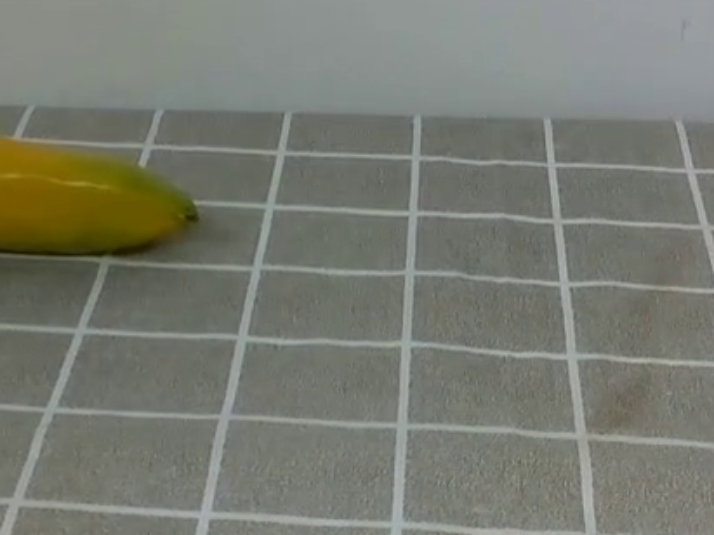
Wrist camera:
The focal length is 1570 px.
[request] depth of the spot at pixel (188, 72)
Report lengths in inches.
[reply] 21.7 in
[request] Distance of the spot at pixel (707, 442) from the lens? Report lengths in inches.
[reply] 15.3 in
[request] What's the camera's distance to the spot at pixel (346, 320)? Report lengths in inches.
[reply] 17.0 in
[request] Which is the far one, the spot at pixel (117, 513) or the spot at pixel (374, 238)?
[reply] the spot at pixel (374, 238)
